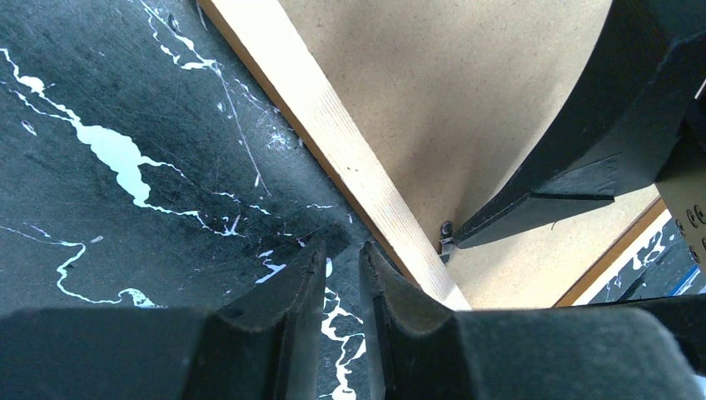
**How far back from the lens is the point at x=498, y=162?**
17 cm

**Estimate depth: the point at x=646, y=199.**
25 cm

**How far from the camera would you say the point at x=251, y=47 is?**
10 cm

